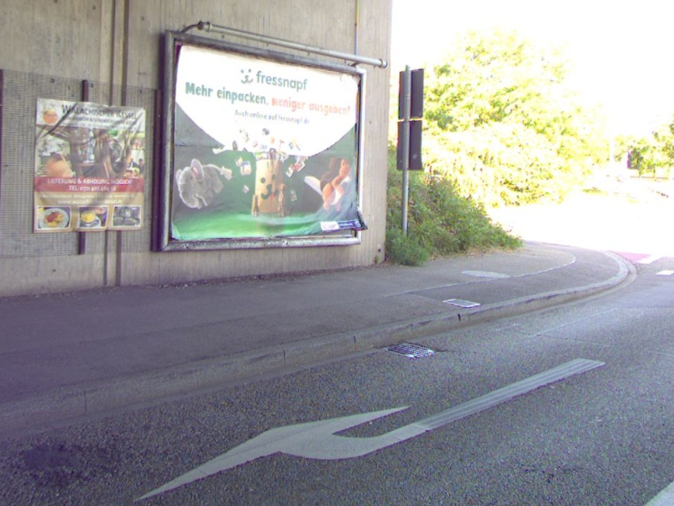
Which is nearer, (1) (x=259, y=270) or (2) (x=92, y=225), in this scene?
(2) (x=92, y=225)

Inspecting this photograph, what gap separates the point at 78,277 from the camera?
8.48 m

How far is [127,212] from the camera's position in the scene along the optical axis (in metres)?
8.90

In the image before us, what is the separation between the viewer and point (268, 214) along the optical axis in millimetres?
10508

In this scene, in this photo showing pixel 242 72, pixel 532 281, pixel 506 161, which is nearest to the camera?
pixel 242 72

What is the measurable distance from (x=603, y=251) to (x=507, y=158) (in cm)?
3138

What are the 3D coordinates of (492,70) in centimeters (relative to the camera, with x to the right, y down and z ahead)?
(1270, -1450, 6180)

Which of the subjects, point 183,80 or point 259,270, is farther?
point 259,270

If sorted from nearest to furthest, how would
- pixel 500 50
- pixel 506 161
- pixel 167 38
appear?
pixel 167 38 → pixel 506 161 → pixel 500 50

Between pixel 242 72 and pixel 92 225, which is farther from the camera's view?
pixel 242 72

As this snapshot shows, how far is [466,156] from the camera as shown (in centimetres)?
4935

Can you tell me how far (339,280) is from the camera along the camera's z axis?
34.1 ft

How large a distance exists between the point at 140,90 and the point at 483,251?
852 centimetres

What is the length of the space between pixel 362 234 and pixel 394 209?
10.8ft

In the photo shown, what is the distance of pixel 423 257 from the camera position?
12.9m

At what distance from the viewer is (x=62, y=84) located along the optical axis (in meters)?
8.11

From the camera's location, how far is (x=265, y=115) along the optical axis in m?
10.3

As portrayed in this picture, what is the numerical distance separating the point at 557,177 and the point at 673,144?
19.1 metres

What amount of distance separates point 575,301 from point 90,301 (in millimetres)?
6658

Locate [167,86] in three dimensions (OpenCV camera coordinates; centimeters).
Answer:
(-214, -203, 904)

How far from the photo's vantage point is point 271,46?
408 inches

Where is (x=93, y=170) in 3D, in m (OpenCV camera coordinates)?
(-2.90, -0.93, 8.45)

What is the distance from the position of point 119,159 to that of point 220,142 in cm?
155
